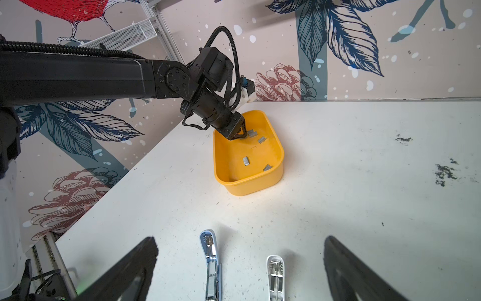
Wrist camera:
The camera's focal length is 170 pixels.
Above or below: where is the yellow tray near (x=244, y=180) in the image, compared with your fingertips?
The yellow tray near (x=244, y=180) appears above the fingertips in the image.
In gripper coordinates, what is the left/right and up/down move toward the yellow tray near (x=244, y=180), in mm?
You'd move 13 millimetres right and 121 millimetres down.
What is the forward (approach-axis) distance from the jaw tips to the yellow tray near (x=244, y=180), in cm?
That'd be 22 centimetres.
